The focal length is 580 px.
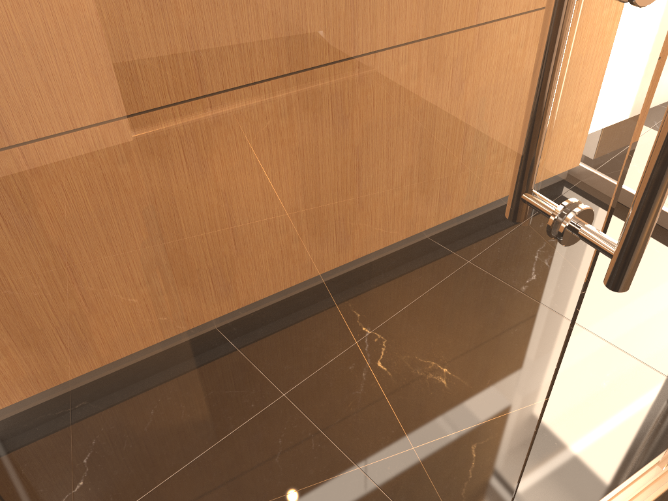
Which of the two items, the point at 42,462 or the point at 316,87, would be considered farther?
the point at 42,462

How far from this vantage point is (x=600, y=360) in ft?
6.68

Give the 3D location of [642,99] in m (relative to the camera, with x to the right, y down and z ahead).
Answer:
(0.29, -0.14, 0.54)

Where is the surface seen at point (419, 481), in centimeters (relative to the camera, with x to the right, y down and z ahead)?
(11, 30, 76)

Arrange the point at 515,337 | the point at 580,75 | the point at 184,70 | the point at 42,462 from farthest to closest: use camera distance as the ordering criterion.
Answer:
1. the point at 515,337
2. the point at 580,75
3. the point at 42,462
4. the point at 184,70

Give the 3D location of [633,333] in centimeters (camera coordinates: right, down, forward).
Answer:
(110, 30, 213)

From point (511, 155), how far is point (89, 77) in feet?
1.10

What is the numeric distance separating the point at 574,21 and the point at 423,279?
236mm

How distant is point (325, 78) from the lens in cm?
35

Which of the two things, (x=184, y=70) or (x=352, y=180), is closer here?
(x=184, y=70)

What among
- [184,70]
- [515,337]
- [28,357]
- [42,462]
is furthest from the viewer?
[515,337]

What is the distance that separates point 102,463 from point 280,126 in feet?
0.92

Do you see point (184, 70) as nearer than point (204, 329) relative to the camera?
Yes

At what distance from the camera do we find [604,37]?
0.46 metres

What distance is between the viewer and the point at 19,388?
351 mm

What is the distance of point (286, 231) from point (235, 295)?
0.19 ft

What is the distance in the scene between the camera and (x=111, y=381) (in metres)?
0.39

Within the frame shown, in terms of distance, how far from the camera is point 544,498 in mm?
1660

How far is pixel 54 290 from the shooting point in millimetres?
327

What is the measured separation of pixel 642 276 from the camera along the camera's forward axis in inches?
93.1

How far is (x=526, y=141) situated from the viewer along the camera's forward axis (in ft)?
1.59

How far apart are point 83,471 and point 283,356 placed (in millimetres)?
167

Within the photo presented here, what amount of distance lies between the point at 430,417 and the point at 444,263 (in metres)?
0.24
